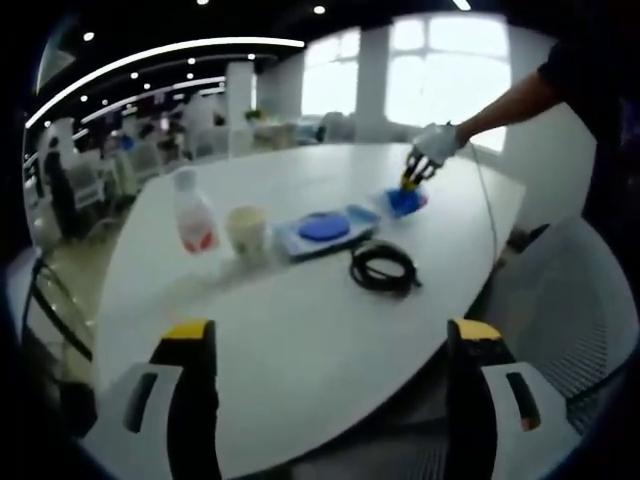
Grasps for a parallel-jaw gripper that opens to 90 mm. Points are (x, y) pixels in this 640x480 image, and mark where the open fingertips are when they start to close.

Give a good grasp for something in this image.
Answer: [[222, 237], [272, 228]]

